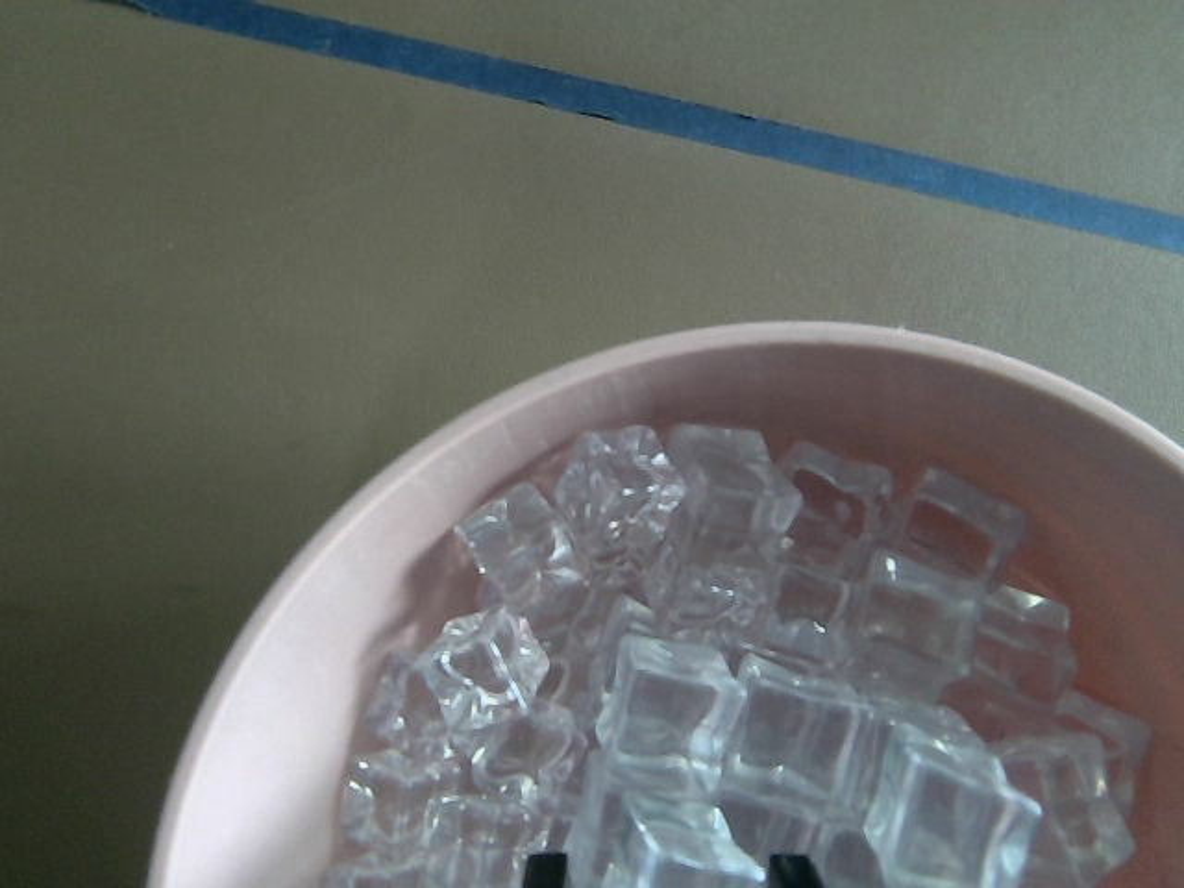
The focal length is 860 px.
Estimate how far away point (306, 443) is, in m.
0.228
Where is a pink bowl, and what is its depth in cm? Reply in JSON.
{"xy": [901, 398], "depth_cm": 15.2}
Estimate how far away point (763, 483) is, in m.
0.177
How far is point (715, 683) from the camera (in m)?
0.173
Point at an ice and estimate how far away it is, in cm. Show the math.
Location: (487, 665)
Opposite edges: (436, 697), (535, 642)
Size in the image = sqrt((535 - 436)^2 + (697 - 642)^2) = 113 px
Actual size ≈ 2.3 cm
Distance = focal length * actual size / size in the image = 860 * 2.3 / 113 = 17.5 cm
